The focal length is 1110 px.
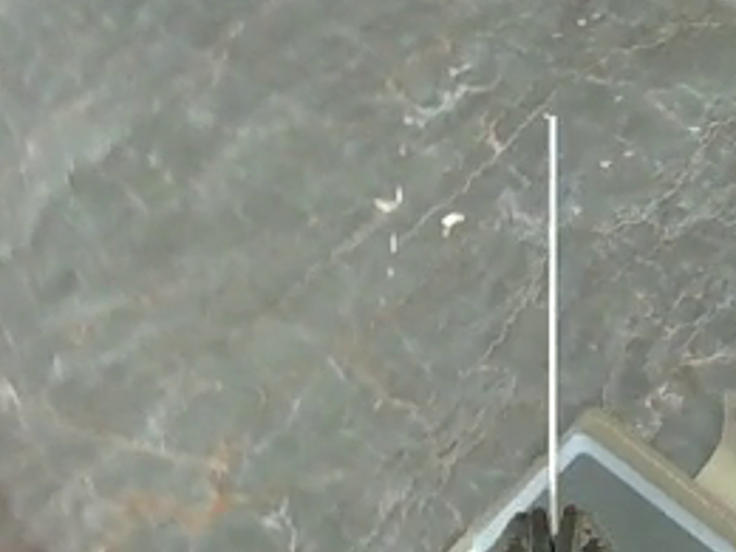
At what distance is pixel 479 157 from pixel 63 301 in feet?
0.517

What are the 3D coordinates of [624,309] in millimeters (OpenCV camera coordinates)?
(90, 12, 384)

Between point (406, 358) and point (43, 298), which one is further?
point (43, 298)

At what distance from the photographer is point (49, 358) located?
0.393m

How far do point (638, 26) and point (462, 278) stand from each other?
0.484ft

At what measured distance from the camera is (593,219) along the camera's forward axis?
0.408m

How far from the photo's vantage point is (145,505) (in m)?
0.358

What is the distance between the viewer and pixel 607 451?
34.5 cm

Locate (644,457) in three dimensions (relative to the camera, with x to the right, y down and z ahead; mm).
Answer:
(88, 58, 344)

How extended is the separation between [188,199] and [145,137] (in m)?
0.036

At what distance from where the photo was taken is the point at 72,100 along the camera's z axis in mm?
462

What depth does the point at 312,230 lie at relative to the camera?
0.415 metres

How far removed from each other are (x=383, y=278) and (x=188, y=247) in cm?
7.1

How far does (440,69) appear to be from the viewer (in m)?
0.458

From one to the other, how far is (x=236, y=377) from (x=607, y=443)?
0.125 meters

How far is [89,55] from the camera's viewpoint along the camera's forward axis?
0.476 meters

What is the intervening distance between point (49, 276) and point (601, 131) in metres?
0.209

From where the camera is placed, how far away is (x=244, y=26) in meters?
0.480

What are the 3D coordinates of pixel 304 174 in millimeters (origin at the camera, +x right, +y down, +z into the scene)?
(-22, -37, 431)
